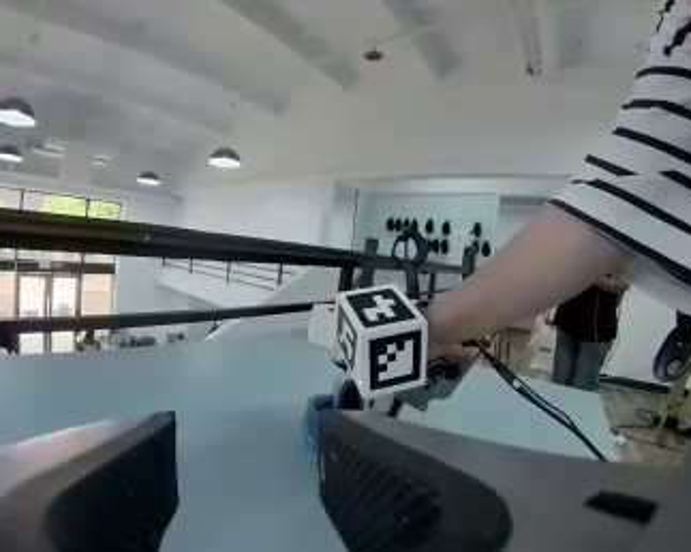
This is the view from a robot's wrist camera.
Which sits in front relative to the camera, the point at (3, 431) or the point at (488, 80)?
the point at (3, 431)
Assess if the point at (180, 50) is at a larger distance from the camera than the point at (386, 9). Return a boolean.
true
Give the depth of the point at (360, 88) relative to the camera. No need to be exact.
approximately 4.9 m
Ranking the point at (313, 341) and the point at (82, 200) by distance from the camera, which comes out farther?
the point at (82, 200)
